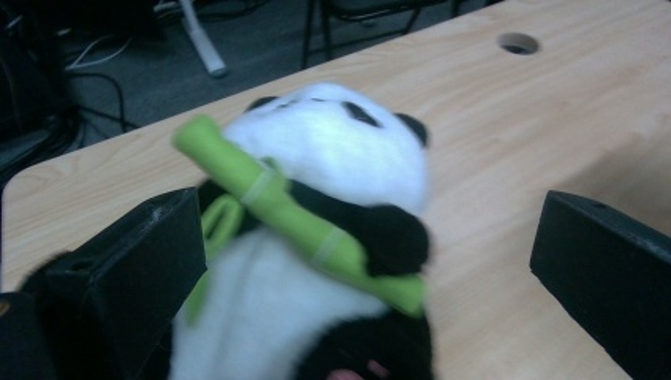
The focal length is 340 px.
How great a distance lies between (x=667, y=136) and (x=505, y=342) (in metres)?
0.268

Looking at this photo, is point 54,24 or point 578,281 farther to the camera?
point 54,24

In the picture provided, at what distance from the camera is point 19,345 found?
44mm

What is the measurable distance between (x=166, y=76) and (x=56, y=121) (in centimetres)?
42.7

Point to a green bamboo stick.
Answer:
(296,216)

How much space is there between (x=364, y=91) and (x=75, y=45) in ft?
5.944

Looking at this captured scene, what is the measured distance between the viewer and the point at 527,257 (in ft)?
0.824

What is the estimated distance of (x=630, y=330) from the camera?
0.205ft

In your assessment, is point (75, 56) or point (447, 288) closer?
point (447, 288)

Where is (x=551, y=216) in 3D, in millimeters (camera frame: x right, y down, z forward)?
(50, 6, 80)

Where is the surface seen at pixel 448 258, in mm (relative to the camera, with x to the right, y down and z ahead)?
(83, 50, 252)

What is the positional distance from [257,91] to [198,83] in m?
1.177

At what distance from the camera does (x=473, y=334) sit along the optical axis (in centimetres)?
22.1

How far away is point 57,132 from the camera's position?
121.6 centimetres

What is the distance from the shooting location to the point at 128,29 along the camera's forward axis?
1395 millimetres

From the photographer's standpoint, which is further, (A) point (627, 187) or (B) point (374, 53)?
(B) point (374, 53)

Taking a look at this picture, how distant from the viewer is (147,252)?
0.213 feet

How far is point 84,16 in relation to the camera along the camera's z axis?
4.706ft
